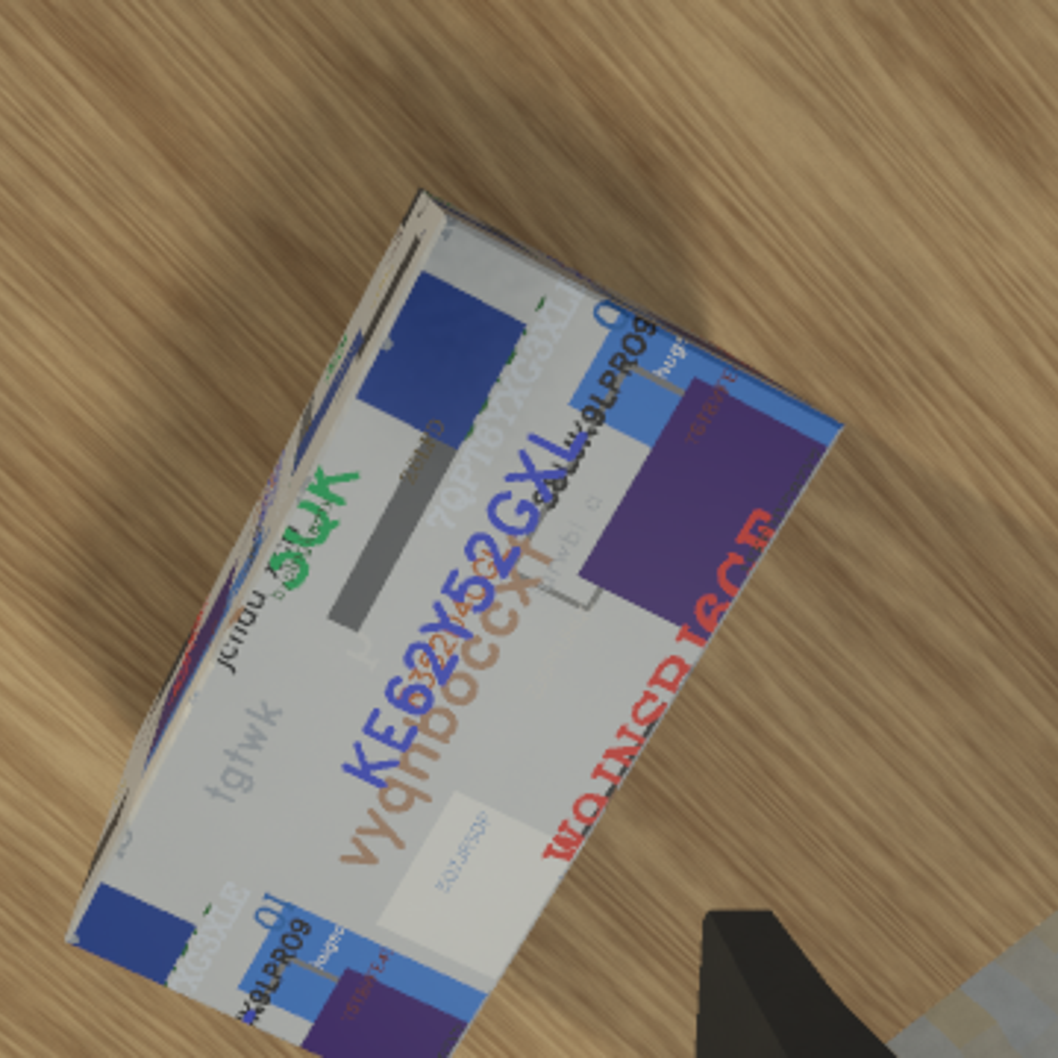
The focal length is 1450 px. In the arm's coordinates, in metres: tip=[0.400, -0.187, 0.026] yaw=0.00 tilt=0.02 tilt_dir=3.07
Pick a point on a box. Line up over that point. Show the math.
Box: at (439, 645)
Going straight down, the gripper lands at: (348, 642)
Gap right in the picture ≈ 0.014 m
Gap up in the picture ≈ 0.000 m
Picture right, in the arm's axes = (cos(yaw), sin(yaw)) = (cos(0.00), sin(0.00)) = (1.000, 0.000)
Picture up, in the arm's axes = (-sin(yaw), cos(yaw)) = (0.000, 1.000)
Move = gap right * picture right + gap up * picture up = 0.014 * (1.000, 0.000) + 0.000 * (0.000, 1.000) = (0.014, 0.000) m
New position = tip + move = (0.400, -0.187) + (0.014, 0.000) = (0.414, -0.187) m
Length of the move = sqrt(0.014^2 + 0.000^2) = 0.014 m
Lined up before the move (within 0.02 m)? 0.014 < 0.02, so yes
